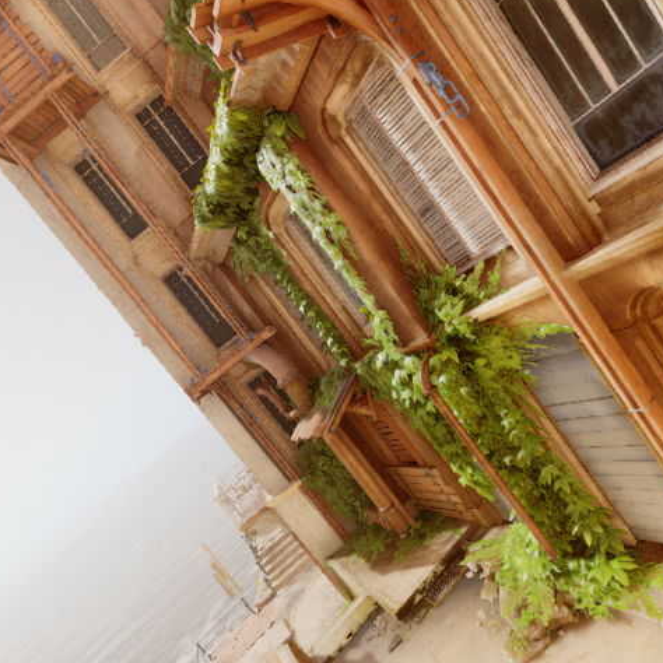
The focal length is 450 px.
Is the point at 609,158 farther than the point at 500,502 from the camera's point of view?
No

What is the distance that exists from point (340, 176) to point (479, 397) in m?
3.99

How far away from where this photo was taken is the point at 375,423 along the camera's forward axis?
36.3 ft

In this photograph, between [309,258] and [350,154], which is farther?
[309,258]

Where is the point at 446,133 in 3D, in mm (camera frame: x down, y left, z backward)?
(-2070, -1229, -4931)

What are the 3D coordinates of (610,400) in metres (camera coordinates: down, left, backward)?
(0.94, -3.71, -5.78)

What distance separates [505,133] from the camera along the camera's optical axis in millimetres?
4759

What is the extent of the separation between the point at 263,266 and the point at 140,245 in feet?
15.9

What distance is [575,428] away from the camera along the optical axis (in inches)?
255

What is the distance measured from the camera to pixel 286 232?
9.22m

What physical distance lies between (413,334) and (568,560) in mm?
4525

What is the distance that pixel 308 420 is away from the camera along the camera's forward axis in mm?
10473

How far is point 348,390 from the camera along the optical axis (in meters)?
9.44

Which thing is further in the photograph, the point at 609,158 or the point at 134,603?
the point at 134,603

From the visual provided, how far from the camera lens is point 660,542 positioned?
647cm

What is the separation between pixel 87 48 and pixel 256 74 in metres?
9.64

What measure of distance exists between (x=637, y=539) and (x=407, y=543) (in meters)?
5.39

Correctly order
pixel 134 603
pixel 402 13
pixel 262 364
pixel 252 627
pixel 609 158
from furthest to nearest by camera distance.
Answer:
pixel 134 603 → pixel 252 627 → pixel 262 364 → pixel 402 13 → pixel 609 158

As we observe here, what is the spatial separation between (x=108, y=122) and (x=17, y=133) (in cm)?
214

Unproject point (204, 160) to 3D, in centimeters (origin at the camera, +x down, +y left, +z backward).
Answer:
(-473, 354, -1319)

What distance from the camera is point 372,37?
4.82 m

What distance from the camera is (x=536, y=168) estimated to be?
15.6 feet

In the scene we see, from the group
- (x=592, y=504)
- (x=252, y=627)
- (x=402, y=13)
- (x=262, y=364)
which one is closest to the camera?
(x=402, y=13)
